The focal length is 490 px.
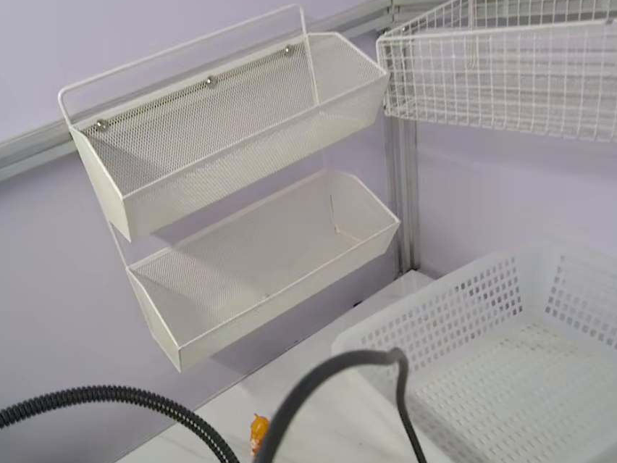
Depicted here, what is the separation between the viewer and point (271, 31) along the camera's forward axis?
0.643m

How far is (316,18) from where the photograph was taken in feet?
2.237

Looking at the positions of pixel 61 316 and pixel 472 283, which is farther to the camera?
pixel 472 283

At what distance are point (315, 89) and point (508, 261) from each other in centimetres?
33.3

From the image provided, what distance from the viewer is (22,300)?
0.533m

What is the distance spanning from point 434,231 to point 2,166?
2.157 feet

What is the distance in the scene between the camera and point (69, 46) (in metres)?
0.507

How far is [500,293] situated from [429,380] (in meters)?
0.151

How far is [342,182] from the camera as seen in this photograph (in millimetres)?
705

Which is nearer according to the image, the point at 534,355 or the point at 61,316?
the point at 61,316

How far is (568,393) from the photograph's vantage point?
605 millimetres

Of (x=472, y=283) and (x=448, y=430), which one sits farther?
(x=472, y=283)

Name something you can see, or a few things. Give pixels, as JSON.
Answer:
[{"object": "single black cable", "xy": [305, 391]}]

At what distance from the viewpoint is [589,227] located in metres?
0.661

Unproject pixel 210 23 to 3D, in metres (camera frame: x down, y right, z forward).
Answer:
(-0.225, -0.120, 0.595)

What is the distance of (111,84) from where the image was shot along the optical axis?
21.07 inches

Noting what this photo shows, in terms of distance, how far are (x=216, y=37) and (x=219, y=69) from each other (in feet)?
0.115

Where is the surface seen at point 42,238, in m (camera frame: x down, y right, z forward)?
(0.007, -0.310, 0.531)
